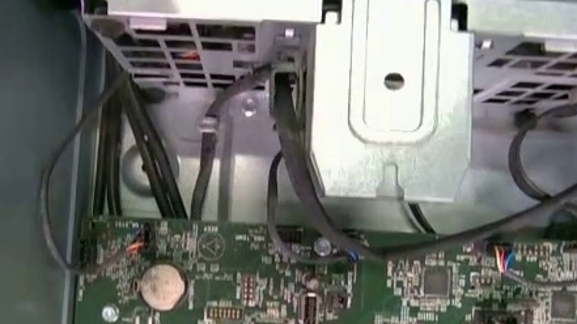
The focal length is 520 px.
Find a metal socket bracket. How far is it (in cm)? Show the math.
Pixel: (390, 106)
Edge pixels: (315, 53), (471, 60)
Size in the image = √((471 − 315)² + (60 − 53)²) = 156 px
True size ≈ 4.7 cm
Depth = focal length × true size / size in the image = 520 × 4.7 / 156 = 15.7 cm
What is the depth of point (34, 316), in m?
0.201
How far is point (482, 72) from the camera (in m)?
0.198
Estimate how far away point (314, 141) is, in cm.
15.7
